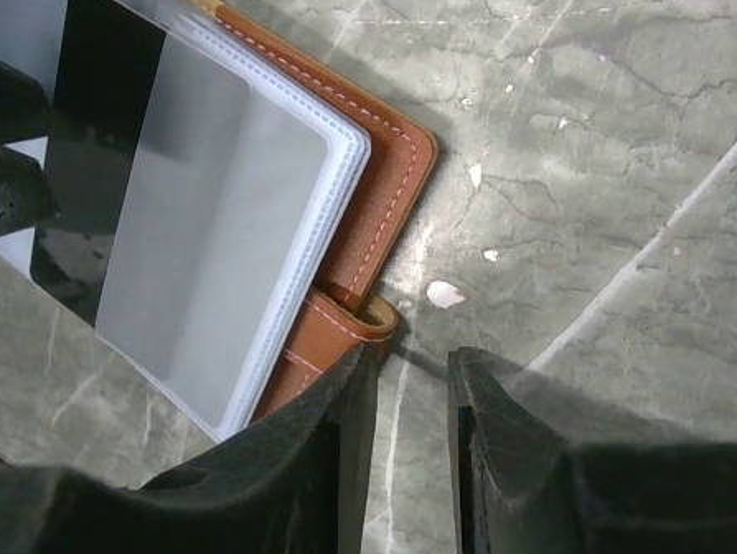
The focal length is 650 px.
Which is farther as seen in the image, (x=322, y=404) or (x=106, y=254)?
(x=106, y=254)

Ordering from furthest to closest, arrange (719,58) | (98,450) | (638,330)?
(98,450)
(638,330)
(719,58)

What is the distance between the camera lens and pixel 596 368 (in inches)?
5.35

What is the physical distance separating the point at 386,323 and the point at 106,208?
7.8 cm

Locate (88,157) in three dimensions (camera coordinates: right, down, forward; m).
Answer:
(-0.069, -0.030, 0.168)

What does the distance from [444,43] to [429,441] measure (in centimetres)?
9.4

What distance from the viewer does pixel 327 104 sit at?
13.5cm

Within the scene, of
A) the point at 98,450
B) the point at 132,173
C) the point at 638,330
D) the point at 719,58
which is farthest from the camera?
the point at 98,450

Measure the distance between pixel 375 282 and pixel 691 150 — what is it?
75mm

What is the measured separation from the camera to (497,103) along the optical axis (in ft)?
0.422

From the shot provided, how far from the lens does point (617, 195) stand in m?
0.123

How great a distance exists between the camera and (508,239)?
0.448 feet

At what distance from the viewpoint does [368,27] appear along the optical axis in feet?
0.449

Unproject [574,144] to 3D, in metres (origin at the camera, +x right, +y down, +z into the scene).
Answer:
(0.040, -0.026, 0.124)

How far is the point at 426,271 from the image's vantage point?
0.148 metres

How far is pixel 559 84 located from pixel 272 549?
0.097 m

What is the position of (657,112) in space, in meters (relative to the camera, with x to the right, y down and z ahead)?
(0.053, -0.031, 0.115)

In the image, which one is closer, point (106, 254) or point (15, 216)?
point (15, 216)

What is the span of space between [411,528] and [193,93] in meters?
0.122

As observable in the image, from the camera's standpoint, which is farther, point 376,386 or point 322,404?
point 376,386

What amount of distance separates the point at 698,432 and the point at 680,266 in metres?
0.037

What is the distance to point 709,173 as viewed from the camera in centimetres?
11.4

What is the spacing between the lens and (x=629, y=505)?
0.103 ft
